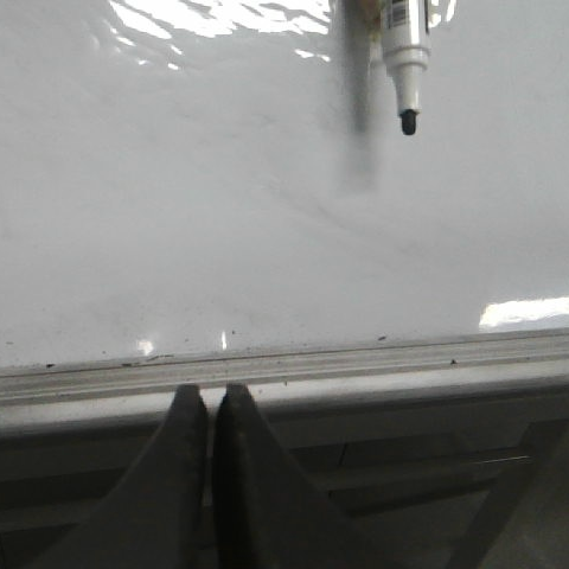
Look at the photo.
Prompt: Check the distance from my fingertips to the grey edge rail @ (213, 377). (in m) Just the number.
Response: 0.069

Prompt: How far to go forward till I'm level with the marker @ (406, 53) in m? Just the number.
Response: 0.110

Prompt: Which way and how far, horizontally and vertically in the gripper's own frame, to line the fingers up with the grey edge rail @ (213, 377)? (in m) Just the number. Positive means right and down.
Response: 0.001, 0.028

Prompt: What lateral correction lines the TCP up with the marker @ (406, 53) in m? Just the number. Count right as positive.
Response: 0.066

